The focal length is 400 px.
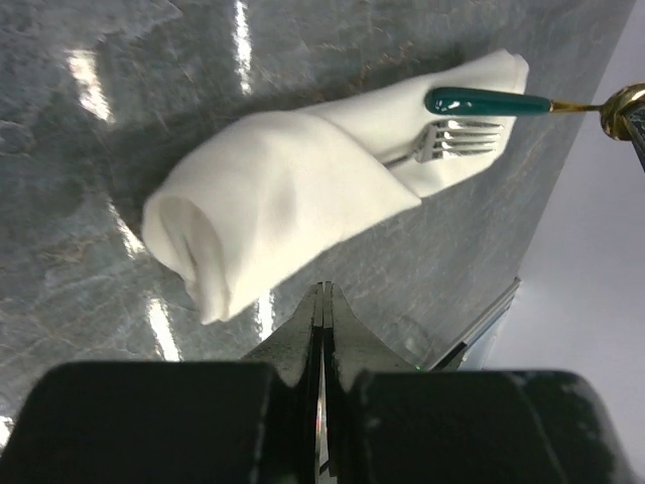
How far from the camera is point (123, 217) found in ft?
0.489

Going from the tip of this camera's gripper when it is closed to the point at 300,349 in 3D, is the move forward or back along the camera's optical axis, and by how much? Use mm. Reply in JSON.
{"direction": "back", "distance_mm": 63}

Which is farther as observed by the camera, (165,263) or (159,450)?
(165,263)

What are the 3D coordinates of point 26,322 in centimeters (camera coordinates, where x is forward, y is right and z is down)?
(14.2, -11.0, 2.8)

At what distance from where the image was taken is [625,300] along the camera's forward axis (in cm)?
64.0

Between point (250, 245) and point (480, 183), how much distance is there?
300 millimetres

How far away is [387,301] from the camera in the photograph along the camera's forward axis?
363 millimetres

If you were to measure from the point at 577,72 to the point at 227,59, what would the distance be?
45.2 cm

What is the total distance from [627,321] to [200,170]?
0.765m

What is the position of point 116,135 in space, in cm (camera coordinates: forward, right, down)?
(13.4, -7.2, -3.7)

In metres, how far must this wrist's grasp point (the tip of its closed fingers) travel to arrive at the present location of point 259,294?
0.043

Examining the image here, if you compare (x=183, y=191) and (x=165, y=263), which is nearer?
(x=183, y=191)

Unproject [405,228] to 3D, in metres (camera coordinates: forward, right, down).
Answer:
(0.320, 0.062, -0.012)

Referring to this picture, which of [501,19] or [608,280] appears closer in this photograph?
[501,19]

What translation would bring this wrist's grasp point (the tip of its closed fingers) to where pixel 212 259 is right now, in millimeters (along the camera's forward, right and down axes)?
(-2, -42, -13)

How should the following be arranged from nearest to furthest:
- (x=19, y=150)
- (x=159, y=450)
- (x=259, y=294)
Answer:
(x=159, y=450)
(x=19, y=150)
(x=259, y=294)

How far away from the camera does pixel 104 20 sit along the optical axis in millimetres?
116

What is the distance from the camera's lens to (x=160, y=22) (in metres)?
0.127

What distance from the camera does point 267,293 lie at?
0.765 feet

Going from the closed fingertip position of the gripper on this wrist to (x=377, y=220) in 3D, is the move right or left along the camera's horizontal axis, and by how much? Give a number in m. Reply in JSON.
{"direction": "right", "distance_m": 0.030}

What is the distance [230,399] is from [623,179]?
0.701 metres

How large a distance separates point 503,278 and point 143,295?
0.616 metres

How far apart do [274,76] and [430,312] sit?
366 millimetres

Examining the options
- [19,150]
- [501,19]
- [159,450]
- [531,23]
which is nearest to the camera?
[159,450]

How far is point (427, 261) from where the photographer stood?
1.265ft

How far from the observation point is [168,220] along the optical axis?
142 millimetres

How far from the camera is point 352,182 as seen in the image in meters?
0.190
